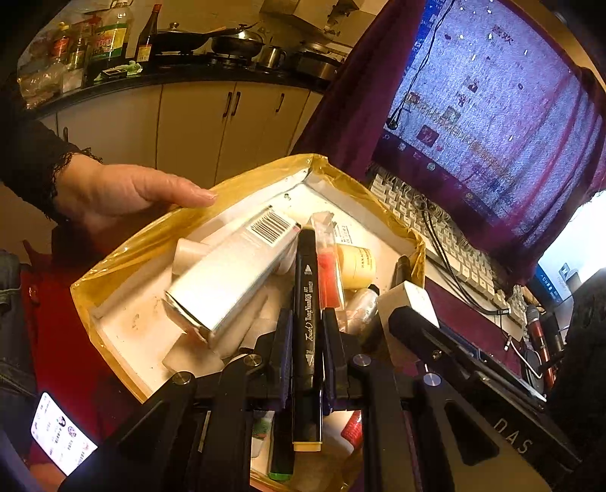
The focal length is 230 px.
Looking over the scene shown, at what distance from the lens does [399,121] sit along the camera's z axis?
29.3 cm

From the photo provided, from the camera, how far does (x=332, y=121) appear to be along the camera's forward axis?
262mm

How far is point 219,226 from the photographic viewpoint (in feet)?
0.609

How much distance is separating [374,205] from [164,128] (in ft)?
2.673

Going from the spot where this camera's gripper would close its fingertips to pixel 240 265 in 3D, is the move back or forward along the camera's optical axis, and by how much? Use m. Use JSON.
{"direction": "back", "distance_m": 0.022}

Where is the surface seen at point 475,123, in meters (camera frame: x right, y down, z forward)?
(0.267, -0.206, 0.242)

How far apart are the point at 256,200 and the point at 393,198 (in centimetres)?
20.2

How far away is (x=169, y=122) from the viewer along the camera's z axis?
2.123ft

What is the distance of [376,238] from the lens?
26.9 centimetres

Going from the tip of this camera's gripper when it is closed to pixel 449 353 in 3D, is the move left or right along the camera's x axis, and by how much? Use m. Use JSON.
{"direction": "right", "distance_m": 0.075}

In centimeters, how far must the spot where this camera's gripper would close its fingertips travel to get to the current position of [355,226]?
16.3

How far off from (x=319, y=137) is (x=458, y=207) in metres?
0.250

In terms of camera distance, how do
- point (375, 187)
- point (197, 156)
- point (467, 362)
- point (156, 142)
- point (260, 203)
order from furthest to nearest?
point (197, 156) > point (156, 142) > point (375, 187) > point (260, 203) > point (467, 362)

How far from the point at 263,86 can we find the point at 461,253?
3.853 ft

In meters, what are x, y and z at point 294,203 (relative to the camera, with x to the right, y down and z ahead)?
(-0.009, -0.057, 0.248)

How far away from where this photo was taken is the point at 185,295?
88mm

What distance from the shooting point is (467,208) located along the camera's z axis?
311 millimetres

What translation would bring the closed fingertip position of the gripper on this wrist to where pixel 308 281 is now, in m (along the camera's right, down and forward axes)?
(0.003, -0.021, -0.002)

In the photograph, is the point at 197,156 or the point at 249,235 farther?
the point at 197,156

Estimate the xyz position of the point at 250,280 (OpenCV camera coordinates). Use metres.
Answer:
(-0.025, 0.011, 0.106)

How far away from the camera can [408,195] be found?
329mm

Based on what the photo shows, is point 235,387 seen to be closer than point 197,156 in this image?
Yes

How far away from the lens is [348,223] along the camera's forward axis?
10.35 inches

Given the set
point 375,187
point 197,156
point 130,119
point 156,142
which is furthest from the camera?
point 197,156

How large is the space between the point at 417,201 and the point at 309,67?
152.4cm

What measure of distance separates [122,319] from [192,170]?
1.015 metres

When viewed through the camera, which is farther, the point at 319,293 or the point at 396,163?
the point at 396,163
